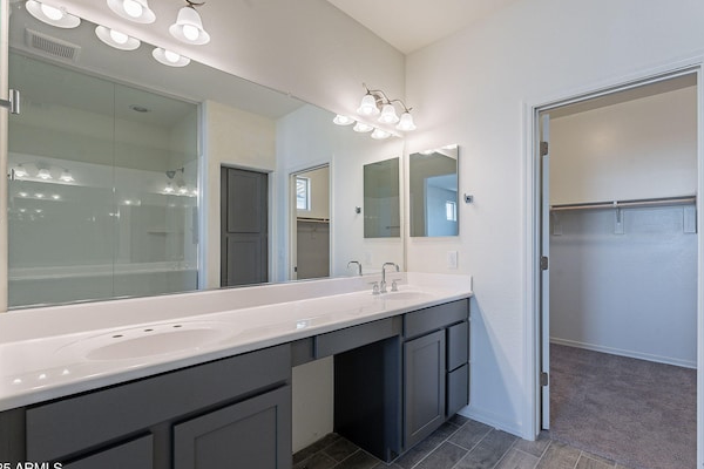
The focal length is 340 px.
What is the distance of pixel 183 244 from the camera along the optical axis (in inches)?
58.6

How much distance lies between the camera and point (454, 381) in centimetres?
207

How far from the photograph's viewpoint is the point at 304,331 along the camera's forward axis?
1.27 metres

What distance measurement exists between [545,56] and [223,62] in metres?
1.74

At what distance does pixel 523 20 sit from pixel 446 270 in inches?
62.5

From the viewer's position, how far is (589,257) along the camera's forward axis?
11.3 ft

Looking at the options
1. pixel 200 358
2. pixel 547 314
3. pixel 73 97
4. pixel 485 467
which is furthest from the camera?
pixel 547 314

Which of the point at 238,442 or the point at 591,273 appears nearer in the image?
the point at 238,442

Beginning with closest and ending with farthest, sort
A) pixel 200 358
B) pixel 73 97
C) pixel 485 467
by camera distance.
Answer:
pixel 200 358 → pixel 73 97 → pixel 485 467

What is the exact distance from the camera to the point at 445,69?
2.41 meters

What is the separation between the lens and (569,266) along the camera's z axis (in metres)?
3.59

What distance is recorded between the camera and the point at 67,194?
3.99 ft

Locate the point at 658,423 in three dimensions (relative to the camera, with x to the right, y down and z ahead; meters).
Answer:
(1.89, 1.17, 2.09)

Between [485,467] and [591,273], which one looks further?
[591,273]

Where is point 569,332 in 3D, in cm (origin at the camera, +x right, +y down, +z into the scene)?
(230, 104, 360)

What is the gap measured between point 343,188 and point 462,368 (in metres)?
1.38

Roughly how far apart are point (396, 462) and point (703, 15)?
8.22ft

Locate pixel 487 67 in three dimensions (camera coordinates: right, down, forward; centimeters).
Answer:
(86, -106, 220)

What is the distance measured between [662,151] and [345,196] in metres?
2.94

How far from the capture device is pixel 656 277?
309 centimetres

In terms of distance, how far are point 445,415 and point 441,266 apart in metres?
0.93

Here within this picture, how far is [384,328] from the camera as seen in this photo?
1.62 metres

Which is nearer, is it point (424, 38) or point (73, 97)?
point (73, 97)
